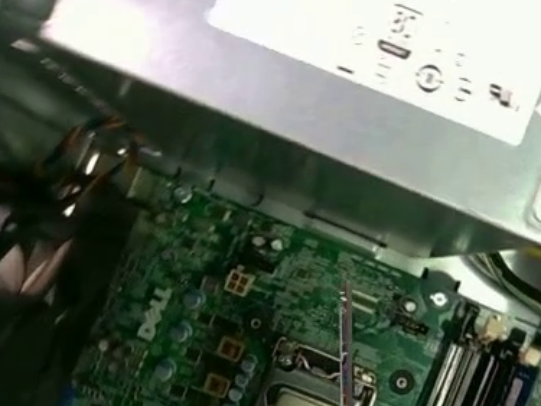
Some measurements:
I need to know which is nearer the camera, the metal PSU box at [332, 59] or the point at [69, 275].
the metal PSU box at [332, 59]
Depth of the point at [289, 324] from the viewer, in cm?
27.0 cm
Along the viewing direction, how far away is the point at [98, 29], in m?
0.141 m
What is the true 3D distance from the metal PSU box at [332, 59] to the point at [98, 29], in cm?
5.5 cm
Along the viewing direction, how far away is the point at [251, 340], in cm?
27.0 cm
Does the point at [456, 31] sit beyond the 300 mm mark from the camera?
no
